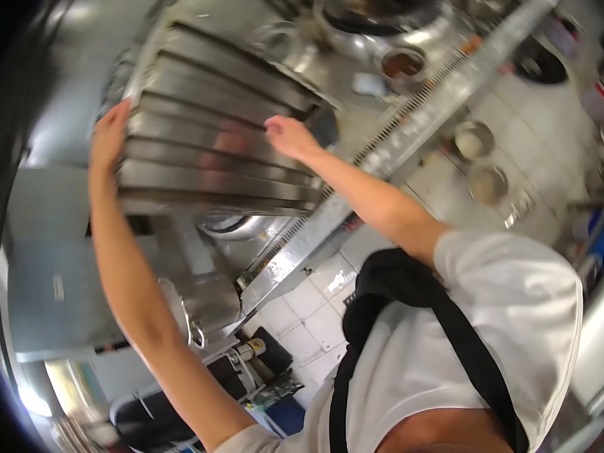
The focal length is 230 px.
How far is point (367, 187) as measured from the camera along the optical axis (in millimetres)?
362

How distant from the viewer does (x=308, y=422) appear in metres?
0.185

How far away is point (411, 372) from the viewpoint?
0.515ft

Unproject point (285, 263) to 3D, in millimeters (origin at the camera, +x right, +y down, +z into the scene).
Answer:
(-55, 122, 778)

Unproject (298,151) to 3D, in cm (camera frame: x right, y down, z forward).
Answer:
(-0.7, -13.6, 41.1)

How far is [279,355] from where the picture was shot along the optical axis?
6.018 ft

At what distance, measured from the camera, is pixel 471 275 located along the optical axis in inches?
6.97

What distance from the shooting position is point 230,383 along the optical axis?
1.338 m

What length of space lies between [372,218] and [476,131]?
1.048m

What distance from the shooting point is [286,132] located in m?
0.415

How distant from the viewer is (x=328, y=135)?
0.666 meters

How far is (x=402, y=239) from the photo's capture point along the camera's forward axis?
351 millimetres

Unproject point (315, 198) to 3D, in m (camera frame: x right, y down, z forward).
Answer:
(0.045, -0.092, 0.766)

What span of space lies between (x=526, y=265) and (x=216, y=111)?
1.953 ft

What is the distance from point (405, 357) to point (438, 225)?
0.214 meters
